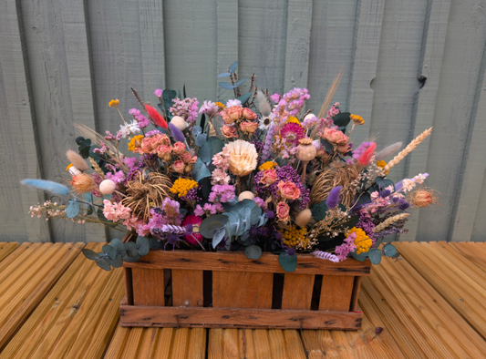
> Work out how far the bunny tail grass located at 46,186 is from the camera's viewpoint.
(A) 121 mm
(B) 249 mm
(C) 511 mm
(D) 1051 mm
(C)
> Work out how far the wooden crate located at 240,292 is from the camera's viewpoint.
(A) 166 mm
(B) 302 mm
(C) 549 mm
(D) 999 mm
(C)
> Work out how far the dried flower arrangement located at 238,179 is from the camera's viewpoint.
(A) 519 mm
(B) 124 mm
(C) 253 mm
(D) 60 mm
(A)
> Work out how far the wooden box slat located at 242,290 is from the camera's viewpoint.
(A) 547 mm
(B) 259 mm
(A)
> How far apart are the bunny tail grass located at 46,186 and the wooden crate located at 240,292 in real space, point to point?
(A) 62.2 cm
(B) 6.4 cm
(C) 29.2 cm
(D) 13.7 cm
(C)
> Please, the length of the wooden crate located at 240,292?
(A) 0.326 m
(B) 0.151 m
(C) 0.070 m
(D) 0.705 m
(A)
